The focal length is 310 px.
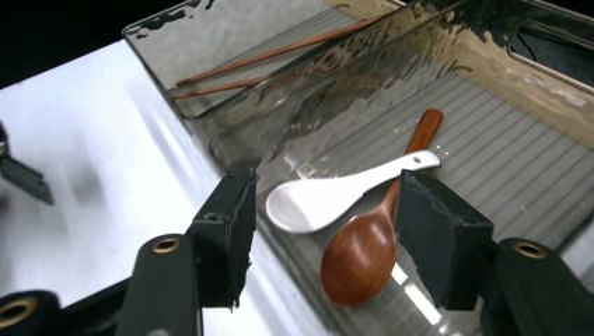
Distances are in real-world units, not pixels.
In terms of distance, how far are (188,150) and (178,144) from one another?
14 mm

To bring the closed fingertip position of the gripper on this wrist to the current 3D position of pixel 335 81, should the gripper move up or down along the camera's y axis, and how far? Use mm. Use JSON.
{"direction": "up", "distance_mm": 68}

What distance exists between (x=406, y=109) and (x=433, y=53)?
0.052 meters

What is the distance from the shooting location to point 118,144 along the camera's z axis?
296 mm

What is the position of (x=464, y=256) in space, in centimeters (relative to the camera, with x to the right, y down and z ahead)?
(4.0, 2.1, 7.1)

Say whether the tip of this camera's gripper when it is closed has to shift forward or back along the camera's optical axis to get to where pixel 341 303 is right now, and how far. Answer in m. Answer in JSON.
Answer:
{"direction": "forward", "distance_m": 0.063}

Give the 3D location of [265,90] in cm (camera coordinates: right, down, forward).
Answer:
(-2.1, -5.3, 20.7)

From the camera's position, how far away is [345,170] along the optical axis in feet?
0.807

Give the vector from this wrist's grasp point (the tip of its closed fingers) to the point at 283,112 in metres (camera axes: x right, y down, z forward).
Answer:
(-0.018, -0.044, 0.094)

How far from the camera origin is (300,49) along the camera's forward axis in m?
0.341

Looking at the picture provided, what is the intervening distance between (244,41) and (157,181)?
18.9 cm

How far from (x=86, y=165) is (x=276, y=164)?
190 millimetres

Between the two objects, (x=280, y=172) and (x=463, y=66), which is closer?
(x=280, y=172)

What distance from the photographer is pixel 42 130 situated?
0.322 meters

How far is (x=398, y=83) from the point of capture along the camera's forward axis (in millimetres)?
261

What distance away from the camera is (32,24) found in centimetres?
42.9

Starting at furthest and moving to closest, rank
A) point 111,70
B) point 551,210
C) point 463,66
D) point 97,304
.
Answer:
1. point 111,70
2. point 463,66
3. point 551,210
4. point 97,304

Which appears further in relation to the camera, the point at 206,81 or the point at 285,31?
the point at 285,31

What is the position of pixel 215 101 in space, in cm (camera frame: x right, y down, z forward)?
(-8.4, -6.8, 31.3)

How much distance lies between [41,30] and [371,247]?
0.543 m

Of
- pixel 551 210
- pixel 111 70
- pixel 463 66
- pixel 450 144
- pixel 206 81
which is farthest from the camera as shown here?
pixel 111 70

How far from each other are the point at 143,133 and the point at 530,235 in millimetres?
331

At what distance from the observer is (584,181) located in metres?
0.216

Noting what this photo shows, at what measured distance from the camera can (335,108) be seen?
0.777ft

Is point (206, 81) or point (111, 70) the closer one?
point (206, 81)

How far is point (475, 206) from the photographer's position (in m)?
0.215

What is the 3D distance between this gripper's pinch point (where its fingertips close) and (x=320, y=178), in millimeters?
133
